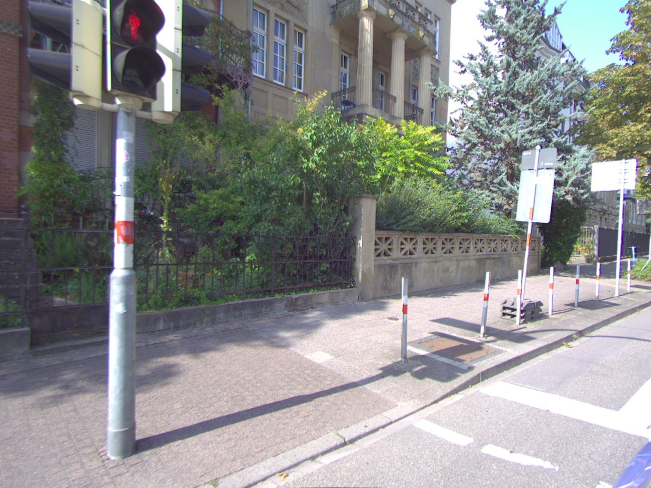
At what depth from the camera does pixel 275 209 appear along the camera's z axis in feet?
22.2

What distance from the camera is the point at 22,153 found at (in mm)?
8975

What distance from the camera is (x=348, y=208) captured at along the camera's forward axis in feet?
27.6

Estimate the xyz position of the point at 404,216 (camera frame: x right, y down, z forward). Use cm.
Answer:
(178, -60, 903)

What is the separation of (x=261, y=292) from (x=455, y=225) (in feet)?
19.7

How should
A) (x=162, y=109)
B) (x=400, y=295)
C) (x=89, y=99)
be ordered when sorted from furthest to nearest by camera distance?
(x=400, y=295) > (x=162, y=109) > (x=89, y=99)

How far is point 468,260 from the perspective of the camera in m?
11.1

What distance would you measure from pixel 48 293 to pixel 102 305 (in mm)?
2379

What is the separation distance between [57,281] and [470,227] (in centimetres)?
985

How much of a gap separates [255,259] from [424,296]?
3.81 m

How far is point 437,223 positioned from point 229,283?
5366mm

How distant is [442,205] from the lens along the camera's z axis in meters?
9.94

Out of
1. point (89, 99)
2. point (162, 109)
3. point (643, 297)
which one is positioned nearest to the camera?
point (89, 99)

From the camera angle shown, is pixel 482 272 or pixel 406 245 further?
pixel 482 272

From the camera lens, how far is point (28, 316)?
4452 millimetres

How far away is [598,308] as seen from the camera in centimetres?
831

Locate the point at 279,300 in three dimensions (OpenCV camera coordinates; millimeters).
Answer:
(-740, 879, 6547)

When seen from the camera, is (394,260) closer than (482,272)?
Yes

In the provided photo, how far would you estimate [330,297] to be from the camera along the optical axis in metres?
7.35

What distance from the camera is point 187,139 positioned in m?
8.26

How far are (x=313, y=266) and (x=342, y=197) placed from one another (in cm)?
145

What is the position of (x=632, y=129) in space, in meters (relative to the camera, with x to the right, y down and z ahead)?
(11.23, -4.02, 14.41)
